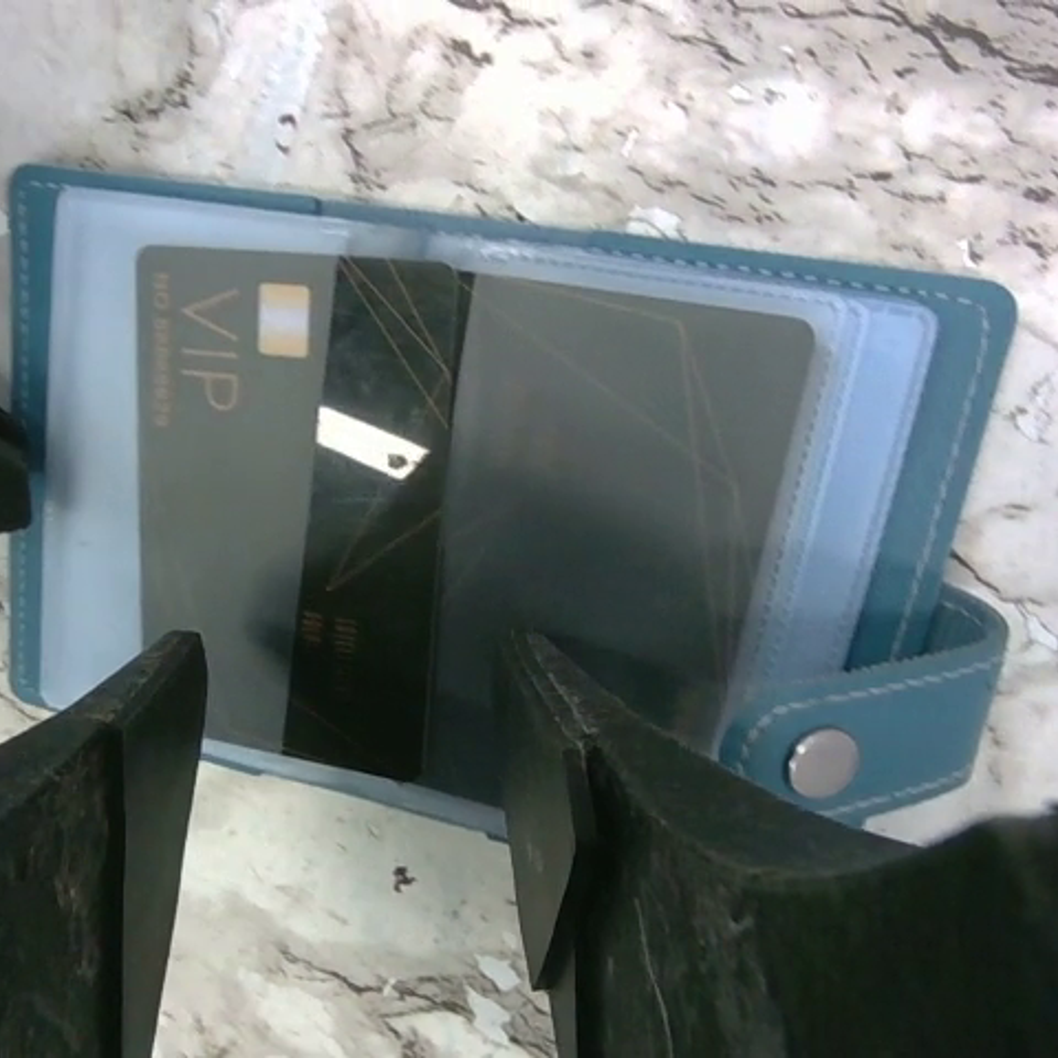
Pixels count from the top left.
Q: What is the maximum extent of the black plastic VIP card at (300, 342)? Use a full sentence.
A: A ruler laid along the black plastic VIP card at (300, 342) would read about 8.7 cm.
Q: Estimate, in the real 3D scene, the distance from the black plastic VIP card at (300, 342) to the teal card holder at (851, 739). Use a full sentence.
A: The black plastic VIP card at (300, 342) and the teal card holder at (851, 739) sit about 9.8 cm from each other.
